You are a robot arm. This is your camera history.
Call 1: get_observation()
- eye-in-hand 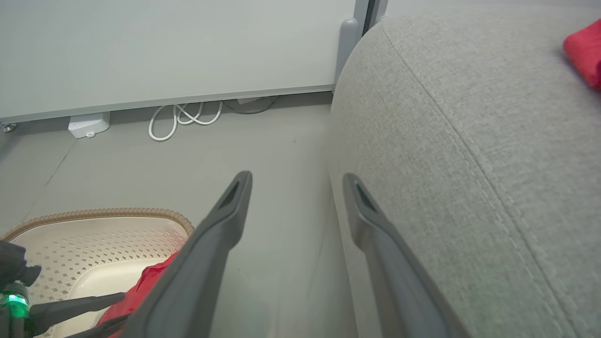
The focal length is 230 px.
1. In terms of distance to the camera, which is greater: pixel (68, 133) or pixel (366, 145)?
pixel (68, 133)
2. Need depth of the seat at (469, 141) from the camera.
0.133 m
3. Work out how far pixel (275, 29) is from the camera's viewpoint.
0.485 m
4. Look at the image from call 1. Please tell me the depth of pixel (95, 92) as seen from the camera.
0.534 m
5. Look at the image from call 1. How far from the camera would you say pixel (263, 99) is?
0.691 m
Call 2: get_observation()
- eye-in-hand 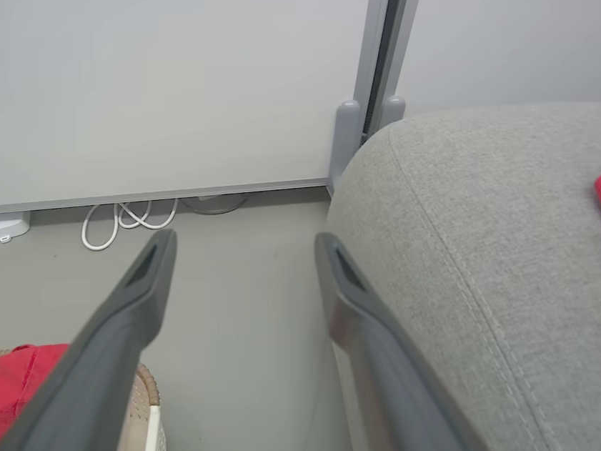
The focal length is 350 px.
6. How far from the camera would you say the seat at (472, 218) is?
0.247 m
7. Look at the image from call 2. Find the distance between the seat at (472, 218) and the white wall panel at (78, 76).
0.548 m
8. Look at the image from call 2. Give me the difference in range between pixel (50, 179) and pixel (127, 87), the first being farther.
0.077 m
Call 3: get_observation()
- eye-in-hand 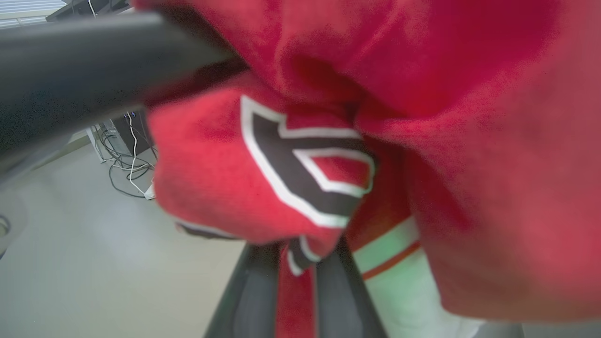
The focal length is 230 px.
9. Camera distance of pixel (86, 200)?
1.205 m
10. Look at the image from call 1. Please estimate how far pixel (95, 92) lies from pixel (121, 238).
0.408 m
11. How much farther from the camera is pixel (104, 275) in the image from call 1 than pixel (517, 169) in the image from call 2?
0.117 m
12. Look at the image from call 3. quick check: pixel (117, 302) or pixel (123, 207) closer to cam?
pixel (117, 302)
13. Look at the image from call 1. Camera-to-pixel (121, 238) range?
0.347 m
